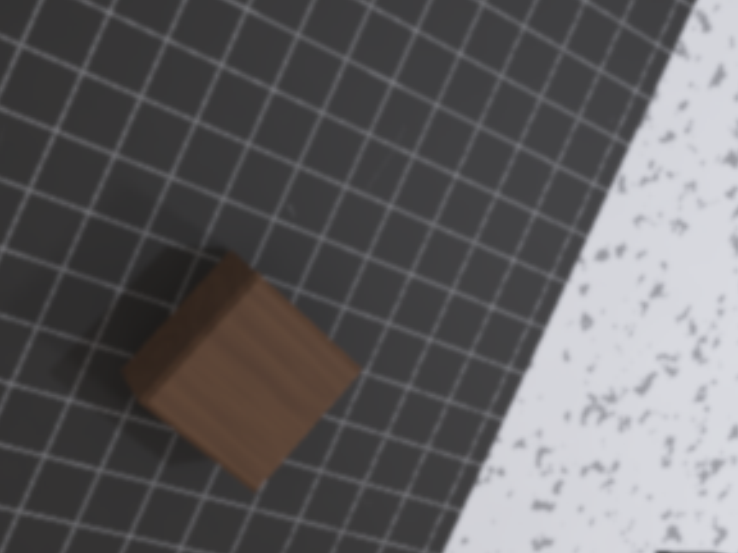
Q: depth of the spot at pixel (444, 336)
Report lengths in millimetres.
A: 291
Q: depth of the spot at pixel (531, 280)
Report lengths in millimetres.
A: 299
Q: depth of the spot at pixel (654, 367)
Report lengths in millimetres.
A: 332
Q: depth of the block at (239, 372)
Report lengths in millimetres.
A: 241
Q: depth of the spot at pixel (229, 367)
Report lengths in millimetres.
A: 240
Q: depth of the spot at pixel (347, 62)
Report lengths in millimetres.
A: 252
